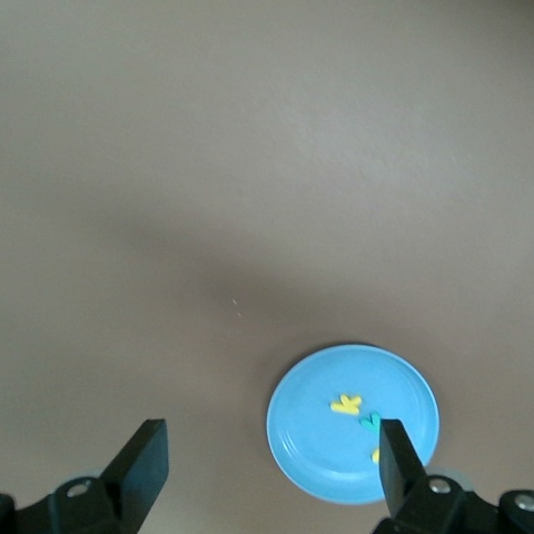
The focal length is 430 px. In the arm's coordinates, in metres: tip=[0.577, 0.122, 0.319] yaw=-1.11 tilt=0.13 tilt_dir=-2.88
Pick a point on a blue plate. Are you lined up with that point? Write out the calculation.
Blue plate: at (308, 435)
Spot straight below the gripper: (298, 265)
Offset right in the image ≈ 0.010 m
Offset up in the image ≈ -0.203 m
Image right, in the arm's axes = (cos(yaw), sin(yaw)) = (cos(-1.11), sin(-1.11)) = (0.445, -0.896)
Image up, in the arm's axes = (-sin(yaw), cos(yaw)) = (0.896, 0.445)
Move = offset right * image right + offset up * image up = 0.010 * (0.445, -0.896) + (-0.203) * (0.896, 0.445) = (-0.177, -0.099) m
Target = tip + move = (0.577, 0.122) + (-0.177, -0.099) = (0.400, 0.023) m
Distance to move = sqrt((-0.177)^2 + (-0.099)^2) = 0.203 m
Lined up (within 0.02 m)? 0.203 >= 0.02, so no
